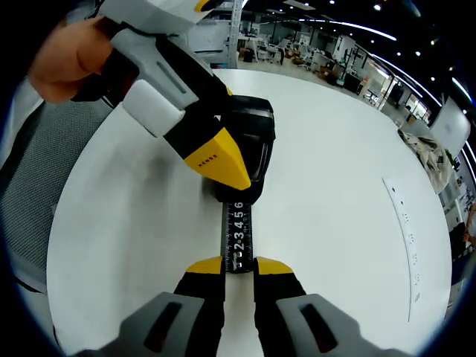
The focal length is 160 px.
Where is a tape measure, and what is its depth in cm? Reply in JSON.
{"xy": [236, 213], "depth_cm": 14.0}
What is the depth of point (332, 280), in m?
0.12
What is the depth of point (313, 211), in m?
0.16
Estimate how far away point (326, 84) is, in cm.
292.1
